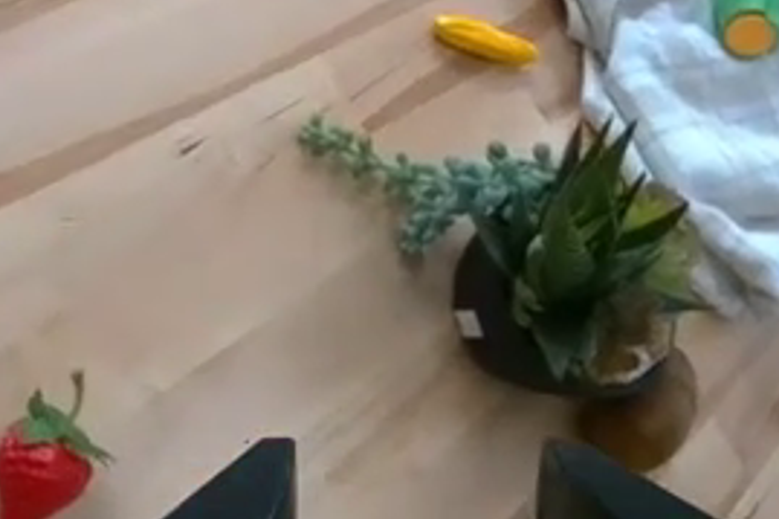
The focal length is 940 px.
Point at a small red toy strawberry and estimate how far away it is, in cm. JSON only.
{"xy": [47, 450], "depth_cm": 30.1}
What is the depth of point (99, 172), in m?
0.365
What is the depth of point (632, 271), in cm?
35.5
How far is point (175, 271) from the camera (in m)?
0.370
